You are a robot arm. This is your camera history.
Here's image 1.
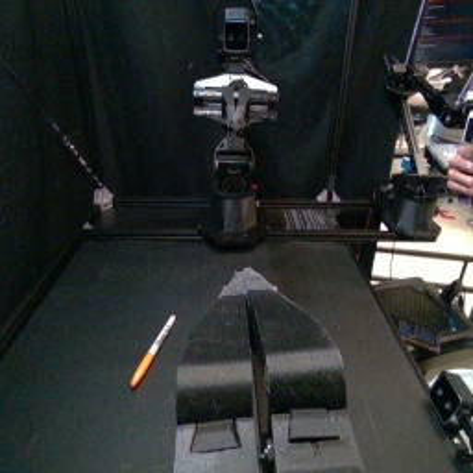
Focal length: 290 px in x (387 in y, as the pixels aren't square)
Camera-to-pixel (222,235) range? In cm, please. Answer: 77.0
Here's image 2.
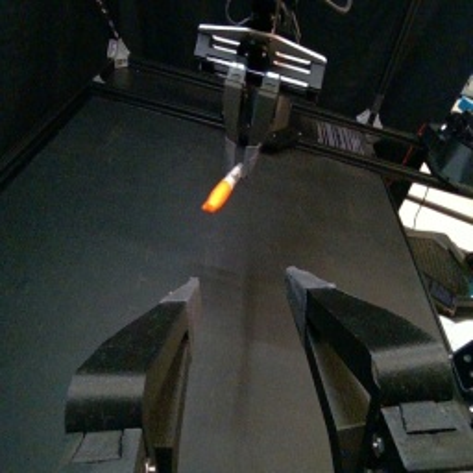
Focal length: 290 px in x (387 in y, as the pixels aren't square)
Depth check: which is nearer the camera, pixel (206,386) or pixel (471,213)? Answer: pixel (206,386)
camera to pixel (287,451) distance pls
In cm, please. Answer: 31.9
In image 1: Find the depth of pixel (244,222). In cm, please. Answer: 78.1
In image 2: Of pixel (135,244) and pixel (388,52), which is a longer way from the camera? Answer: pixel (388,52)
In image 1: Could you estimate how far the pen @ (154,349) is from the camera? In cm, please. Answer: 51.0
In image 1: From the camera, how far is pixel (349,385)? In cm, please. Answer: 47.6
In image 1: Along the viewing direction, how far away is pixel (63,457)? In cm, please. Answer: 38.9
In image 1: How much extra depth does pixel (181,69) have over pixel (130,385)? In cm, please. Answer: 37.8
